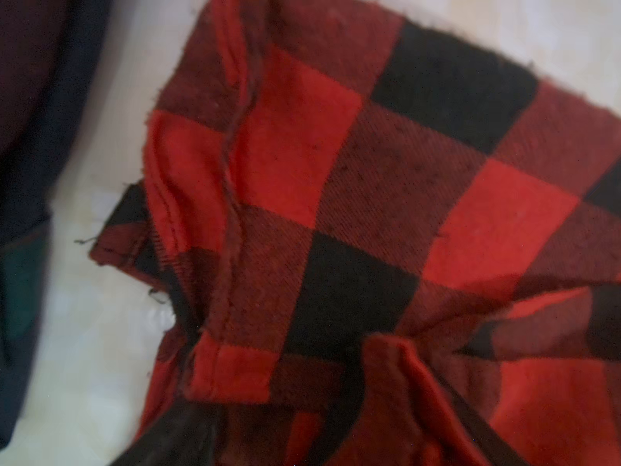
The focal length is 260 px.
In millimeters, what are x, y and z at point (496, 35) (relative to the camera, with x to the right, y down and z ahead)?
(60, -59, 82)

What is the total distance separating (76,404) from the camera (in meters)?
0.097

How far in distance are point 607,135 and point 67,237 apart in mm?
185

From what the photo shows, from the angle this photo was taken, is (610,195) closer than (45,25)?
No

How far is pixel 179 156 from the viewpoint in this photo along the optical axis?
0.260ft

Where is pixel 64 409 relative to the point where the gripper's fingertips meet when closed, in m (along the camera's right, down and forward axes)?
(-0.091, 0.009, 0.003)

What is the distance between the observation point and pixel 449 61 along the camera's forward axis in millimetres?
80

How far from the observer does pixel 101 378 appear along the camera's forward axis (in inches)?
3.77

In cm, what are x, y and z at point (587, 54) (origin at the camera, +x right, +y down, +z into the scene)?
(9.3, -5.6, 8.5)

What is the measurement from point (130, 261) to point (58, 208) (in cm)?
2.7

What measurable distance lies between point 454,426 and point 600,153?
0.325 ft

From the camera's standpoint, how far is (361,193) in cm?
8.4

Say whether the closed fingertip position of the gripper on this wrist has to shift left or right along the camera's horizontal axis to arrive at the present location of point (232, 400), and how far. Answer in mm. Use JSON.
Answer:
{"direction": "left", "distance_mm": 26}

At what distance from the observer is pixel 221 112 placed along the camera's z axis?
0.079 metres

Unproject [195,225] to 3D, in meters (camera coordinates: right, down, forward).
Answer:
(-0.036, -0.002, 0.082)

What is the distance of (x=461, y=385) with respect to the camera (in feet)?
0.305

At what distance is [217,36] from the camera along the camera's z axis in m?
0.076

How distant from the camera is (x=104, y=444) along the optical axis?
0.328 ft

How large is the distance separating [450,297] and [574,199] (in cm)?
5.4

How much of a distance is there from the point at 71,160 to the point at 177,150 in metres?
0.035

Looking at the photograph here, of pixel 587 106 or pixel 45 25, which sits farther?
pixel 587 106

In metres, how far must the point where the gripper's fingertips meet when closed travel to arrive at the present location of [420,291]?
0.049

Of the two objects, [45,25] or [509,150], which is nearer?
[45,25]

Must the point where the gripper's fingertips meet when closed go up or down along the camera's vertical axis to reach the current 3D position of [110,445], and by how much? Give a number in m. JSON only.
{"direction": "down", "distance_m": 0.024}

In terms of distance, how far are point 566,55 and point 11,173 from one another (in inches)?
6.74
